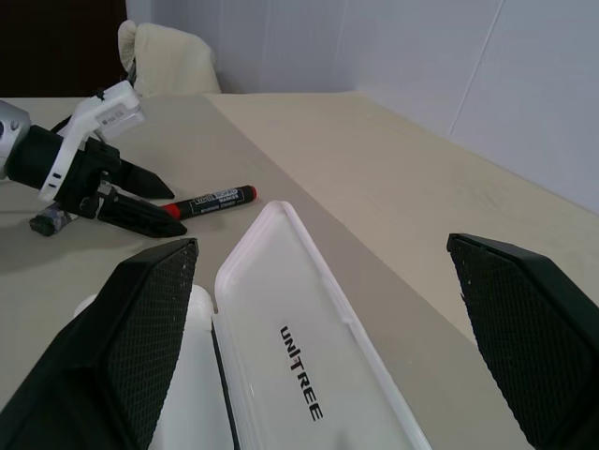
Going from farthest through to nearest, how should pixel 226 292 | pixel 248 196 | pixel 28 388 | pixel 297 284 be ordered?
pixel 248 196 > pixel 226 292 > pixel 297 284 > pixel 28 388

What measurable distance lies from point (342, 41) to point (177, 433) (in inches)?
32.97

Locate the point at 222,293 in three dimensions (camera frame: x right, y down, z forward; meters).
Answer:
(-0.050, 0.047, 0.253)

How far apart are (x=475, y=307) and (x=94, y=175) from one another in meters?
0.294

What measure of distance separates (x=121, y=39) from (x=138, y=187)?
1150 millimetres

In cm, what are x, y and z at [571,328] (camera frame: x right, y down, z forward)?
(4.6, 1.7, 6.0)

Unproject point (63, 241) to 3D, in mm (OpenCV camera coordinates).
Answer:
(-188, 14, 296)

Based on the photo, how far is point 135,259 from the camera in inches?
3.07

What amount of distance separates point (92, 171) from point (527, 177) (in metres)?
0.616

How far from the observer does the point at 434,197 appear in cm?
48.3

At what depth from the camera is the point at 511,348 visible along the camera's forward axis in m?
0.074

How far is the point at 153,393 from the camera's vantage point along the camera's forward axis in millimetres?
70

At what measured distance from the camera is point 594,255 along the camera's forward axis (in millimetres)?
427

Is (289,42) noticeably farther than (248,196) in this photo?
Yes

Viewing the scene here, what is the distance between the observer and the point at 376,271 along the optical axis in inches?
13.36

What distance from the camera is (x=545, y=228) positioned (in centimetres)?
46.3

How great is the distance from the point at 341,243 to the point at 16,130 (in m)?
0.282

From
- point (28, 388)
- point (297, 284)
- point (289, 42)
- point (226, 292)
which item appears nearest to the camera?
point (28, 388)

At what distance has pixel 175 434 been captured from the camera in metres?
0.197

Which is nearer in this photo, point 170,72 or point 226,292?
point 226,292

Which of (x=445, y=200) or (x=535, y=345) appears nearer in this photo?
(x=535, y=345)

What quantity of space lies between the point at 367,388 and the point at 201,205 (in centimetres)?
25.8

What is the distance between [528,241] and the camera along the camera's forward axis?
42.9 cm
